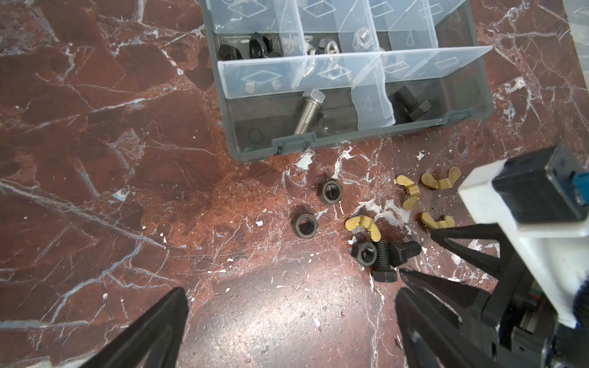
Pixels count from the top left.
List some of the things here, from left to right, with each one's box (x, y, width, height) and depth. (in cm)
1. plastic compartment box: [203, 0, 289, 161], 19.2 cm
2. black hex nut: [219, 44, 24, 17], 20.3 cm
3. black hex nut: [249, 32, 19, 27], 20.5 cm
4. silver bolt: [293, 89, 32, 46], 20.9 cm
5. black hex nut: [293, 213, 25, 26], 21.8 cm
6. silver nut: [302, 89, 23, 15], 20.8 cm
7. black hex nut: [318, 179, 25, 26], 23.2 cm
8. silver nut: [319, 38, 21, 16], 21.7 cm
9. brass wing nut: [345, 215, 36, 27], 22.4 cm
10. black hex nut: [351, 242, 26, 25], 22.6 cm
11. black bolt: [372, 240, 25, 43], 21.7 cm
12. black bolt: [390, 241, 32, 26], 22.0 cm
13. black bolt: [395, 86, 36, 35], 24.3 cm
14. brass wing nut: [396, 175, 24, 35], 24.4 cm
15. brass wing nut: [421, 166, 40, 24], 25.9 cm

